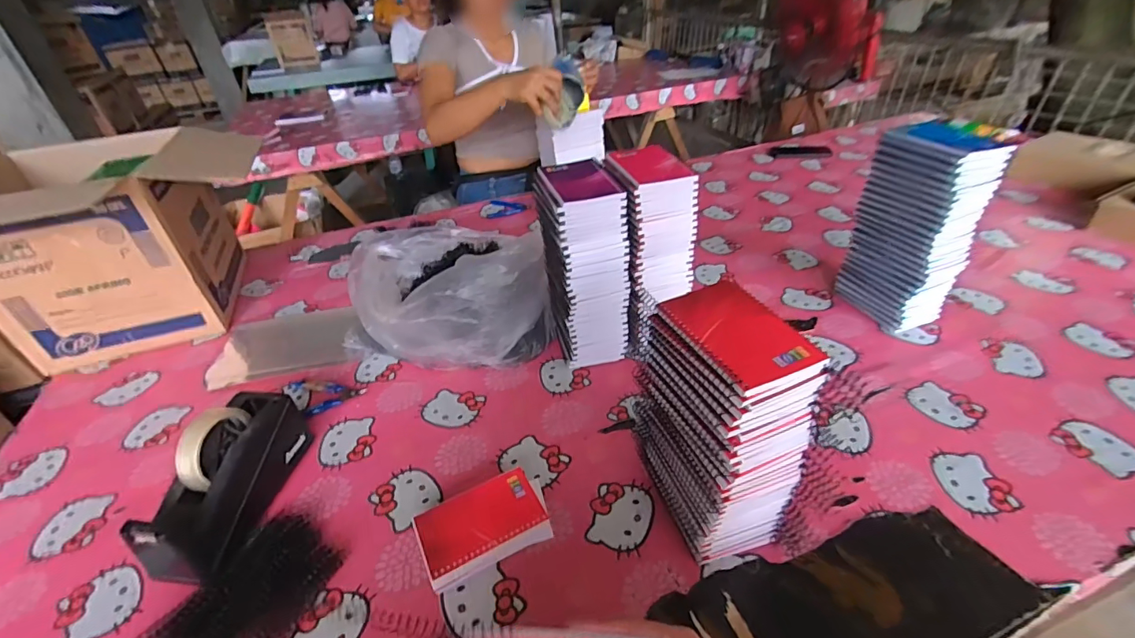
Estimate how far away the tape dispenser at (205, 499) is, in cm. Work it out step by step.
Endpoints: (277, 392), (156, 580)
True size ≈ 26.1 cm
Size in the image = sqrt((277 - 156)^2 + (580 - 392)^2) = 224 px
Focal length ≈ 480 px
Distance from the camera = focal length * true size / size in the image = 480 * 26.1 / 224 = 55.9 cm
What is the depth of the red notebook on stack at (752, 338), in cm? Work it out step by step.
Endpoints: (658, 308), (827, 359)
True size ≈ 15.3 cm
Size in the image = sqrt((827 - 658)^2 + (359 - 308)^2) = 177 px
Distance from the camera = focal length * true size / size in the image = 480 * 15.3 / 177 = 41.5 cm
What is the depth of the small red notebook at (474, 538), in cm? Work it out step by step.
Endpoints: (422, 558), (544, 499)
True size ≈ 15.1 cm
Size in the image = sqrt((544 - 422)^2 + (558 - 499)^2) = 136 px
Distance from the camera = focal length * true size / size in the image = 480 * 15.1 / 136 = 53.3 cm
